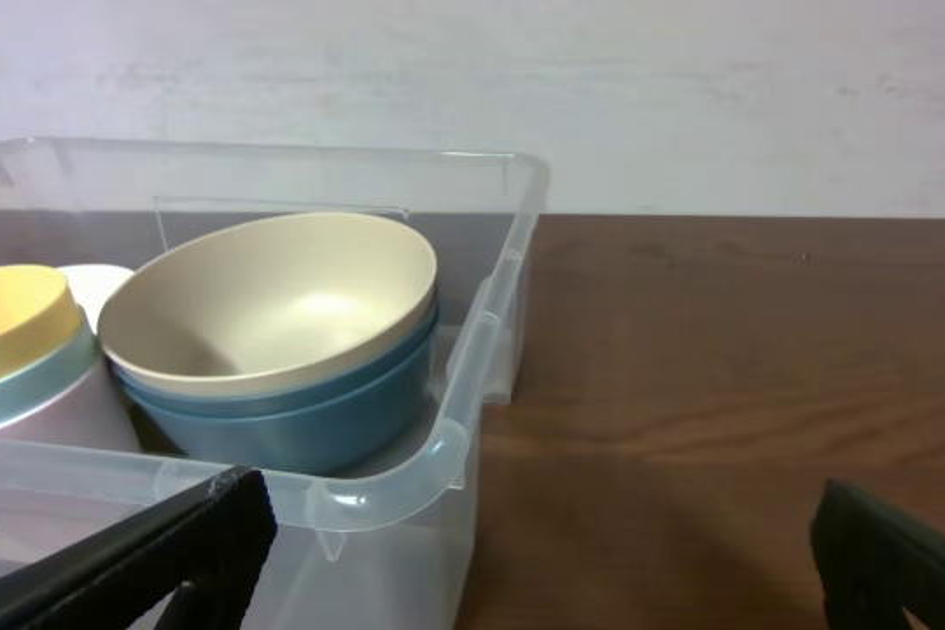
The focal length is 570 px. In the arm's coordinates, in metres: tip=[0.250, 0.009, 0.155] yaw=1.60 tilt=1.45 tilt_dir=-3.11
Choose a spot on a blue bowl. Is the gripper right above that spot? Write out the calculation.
Blue bowl: at (312, 440)
Spot straight below the gripper: below the image
Gap right in the image ≈ -0.109 m
Gap up in the image ≈ 0.129 m
Image right, in the arm's axes = (cos(yaw), sin(yaw)) = (cos(1.60), sin(1.60)) = (-0.029, 1.000)
Image up, in the arm's axes = (-sin(yaw), cos(yaw)) = (-1.000, -0.029)
Move = gap right · image right + gap up · image up = -0.109 · (-0.029, 1.000) + 0.129 · (-1.000, -0.029) = (-0.126, -0.113) m
Target = tip + move = (0.250, 0.009) + (-0.126, -0.113) = (0.124, -0.104) m
Distance to move = √((-0.126)² + (-0.113)²) = 0.169 m
Lined up (within 0.02 m)? 0.169 ≥ 0.02, so no
